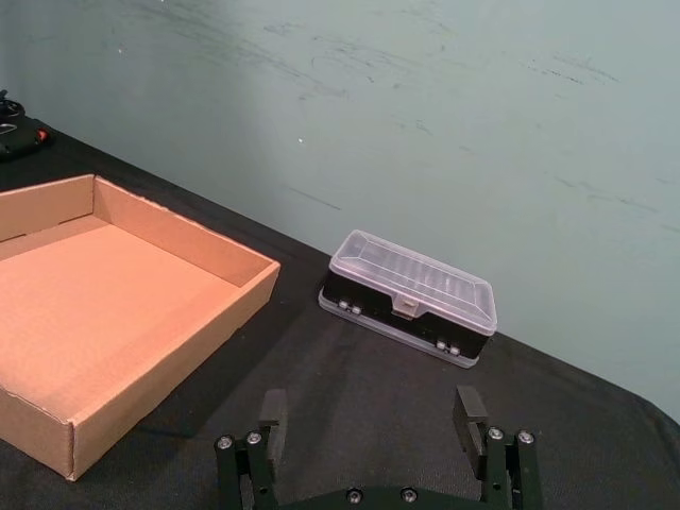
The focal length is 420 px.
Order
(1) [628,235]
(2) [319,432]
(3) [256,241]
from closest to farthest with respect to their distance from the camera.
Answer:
1. (2) [319,432]
2. (3) [256,241]
3. (1) [628,235]

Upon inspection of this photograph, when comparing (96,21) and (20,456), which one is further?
(96,21)

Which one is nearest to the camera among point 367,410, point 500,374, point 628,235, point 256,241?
point 367,410

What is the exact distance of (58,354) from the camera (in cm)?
25.6

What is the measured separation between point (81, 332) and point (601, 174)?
2.176 ft

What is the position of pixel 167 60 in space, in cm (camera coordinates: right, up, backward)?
(-32.0, 36.5, -77.4)

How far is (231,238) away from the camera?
450mm

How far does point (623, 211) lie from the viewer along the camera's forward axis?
60.9 centimetres

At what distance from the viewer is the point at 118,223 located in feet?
1.292

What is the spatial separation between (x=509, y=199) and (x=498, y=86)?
0.556 ft

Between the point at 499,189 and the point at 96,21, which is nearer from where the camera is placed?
the point at 499,189

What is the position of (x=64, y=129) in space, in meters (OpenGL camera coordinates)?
(-0.611, 0.282, -0.920)

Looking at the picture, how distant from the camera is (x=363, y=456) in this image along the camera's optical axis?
26.7 cm

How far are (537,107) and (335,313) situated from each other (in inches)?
17.58

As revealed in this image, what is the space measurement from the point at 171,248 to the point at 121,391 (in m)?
0.204

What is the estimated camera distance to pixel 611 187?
1.979ft

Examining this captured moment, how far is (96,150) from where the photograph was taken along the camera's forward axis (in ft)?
1.758

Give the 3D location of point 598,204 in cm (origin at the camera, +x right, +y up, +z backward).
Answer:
(38.5, 7.6, -61.6)

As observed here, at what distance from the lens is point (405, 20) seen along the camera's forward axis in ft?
2.030

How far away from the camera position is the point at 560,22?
555 millimetres

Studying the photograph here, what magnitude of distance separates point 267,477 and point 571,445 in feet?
1.038

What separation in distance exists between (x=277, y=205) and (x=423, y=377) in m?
0.527

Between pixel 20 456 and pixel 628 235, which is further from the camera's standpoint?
pixel 628 235
